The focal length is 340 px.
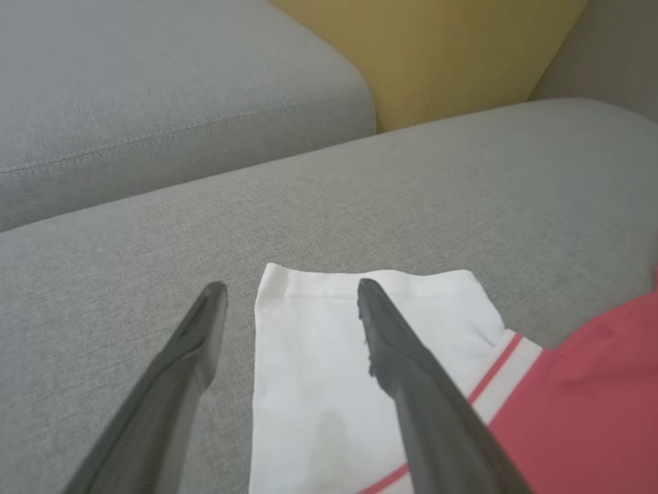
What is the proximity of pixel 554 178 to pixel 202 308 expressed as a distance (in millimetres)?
334

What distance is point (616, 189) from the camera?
322 millimetres

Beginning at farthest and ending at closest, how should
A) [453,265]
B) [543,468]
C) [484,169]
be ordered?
[484,169]
[453,265]
[543,468]

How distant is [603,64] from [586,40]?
4.9 cm

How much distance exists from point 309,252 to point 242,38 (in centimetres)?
40.2

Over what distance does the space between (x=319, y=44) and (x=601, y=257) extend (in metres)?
0.47

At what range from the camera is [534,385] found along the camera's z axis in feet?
0.55

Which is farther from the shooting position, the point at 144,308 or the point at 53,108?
the point at 53,108

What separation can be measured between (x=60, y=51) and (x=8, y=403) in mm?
437

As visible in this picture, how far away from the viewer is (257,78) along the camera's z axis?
42.3 cm

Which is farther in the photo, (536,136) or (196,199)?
(536,136)

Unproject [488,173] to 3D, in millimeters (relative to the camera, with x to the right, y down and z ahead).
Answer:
(138, -64, 310)

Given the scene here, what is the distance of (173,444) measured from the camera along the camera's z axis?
58 millimetres

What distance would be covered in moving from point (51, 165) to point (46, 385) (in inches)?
10.29

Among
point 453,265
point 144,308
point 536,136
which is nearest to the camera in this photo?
point 144,308

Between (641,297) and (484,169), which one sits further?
(484,169)

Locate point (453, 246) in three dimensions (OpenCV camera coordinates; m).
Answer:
(0.083, 0.000, 0.237)

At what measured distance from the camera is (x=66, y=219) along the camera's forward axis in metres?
0.23

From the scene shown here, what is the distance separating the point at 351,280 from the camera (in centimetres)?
20.2

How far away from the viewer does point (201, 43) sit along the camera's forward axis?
1.426ft

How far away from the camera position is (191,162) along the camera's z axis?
1.233ft

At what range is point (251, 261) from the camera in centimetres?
20.6

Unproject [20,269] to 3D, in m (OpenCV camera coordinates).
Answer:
(-0.193, 0.013, 0.185)
